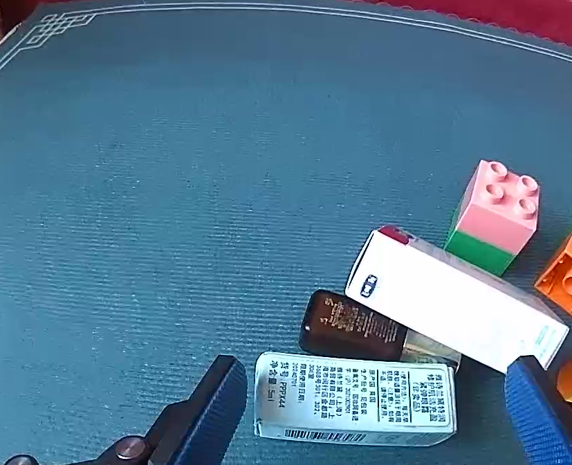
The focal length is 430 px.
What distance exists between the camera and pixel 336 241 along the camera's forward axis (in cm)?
19.4

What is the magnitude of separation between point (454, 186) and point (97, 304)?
0.631 ft

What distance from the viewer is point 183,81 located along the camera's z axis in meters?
0.282

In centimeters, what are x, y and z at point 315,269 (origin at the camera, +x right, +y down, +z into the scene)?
(1.3, 1.6, 18.4)

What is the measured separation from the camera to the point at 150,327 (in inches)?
6.38

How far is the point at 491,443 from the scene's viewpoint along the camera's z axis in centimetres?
13.3

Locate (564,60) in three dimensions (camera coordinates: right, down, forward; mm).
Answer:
(323, -216, 401)

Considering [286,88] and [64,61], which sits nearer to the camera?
[286,88]

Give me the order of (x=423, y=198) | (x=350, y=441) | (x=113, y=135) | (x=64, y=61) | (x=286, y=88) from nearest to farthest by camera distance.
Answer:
(x=350, y=441)
(x=423, y=198)
(x=113, y=135)
(x=286, y=88)
(x=64, y=61)

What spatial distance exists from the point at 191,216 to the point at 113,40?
0.772 ft

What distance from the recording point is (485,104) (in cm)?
29.4

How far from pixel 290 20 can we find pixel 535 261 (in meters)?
0.305

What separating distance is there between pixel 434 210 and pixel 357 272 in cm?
9.4

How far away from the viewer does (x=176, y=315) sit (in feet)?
0.545

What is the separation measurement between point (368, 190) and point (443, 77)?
166 millimetres

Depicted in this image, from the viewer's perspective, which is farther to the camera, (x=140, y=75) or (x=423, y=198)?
(x=140, y=75)

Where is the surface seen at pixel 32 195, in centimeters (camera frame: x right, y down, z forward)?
(-14.2, -2.1, 20.6)

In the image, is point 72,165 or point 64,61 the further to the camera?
point 64,61

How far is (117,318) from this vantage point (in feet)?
0.537

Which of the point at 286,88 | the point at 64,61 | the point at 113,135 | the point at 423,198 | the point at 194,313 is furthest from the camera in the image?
the point at 64,61

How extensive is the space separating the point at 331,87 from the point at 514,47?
269mm

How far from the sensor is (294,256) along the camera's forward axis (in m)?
0.188

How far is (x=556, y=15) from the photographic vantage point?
466 mm
